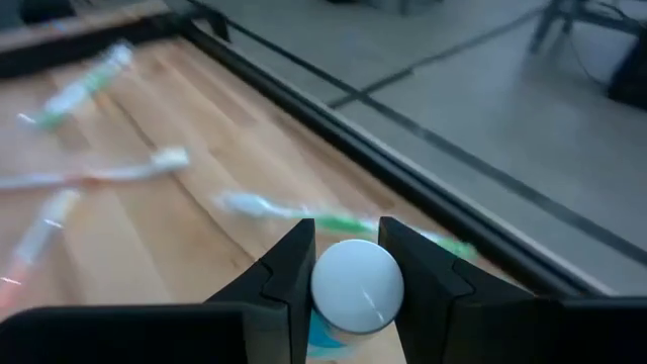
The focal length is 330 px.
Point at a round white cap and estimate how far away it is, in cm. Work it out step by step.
Pixel: (358, 282)
Edge pixels: (357, 240), (357, 333)
Apparent size = 333 - 240 = 93 px
True size ≈ 2.1 cm
Distance = focal length * true size / apparent size = 330 * 2.1 / 93 = 7.5 cm
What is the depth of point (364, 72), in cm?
217.1
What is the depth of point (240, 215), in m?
0.27
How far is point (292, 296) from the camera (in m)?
0.06
